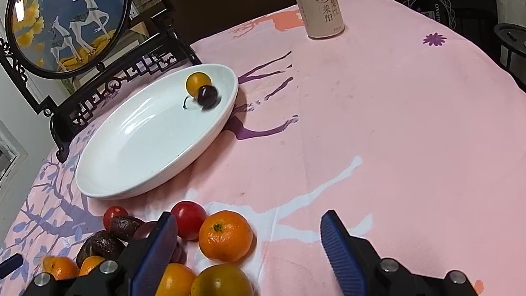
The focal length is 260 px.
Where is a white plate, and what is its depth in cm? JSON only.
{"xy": [149, 140], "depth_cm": 33.2}
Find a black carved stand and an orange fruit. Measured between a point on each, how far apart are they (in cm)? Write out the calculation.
Black carved stand: at (163, 52), depth ≈ 50.9 cm
Orange fruit: at (225, 233), depth ≈ 15.9 cm
Difference in the image plane ≈ 32.2 cm
Depth difference = 50.9 − 15.9 = 35.0 cm
Distance = √(difference in the image plane² + depth difference²) = √(32.2² + 35.0²) = 47.6 cm
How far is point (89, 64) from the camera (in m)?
0.449
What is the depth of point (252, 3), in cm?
102.4
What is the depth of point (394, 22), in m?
0.317
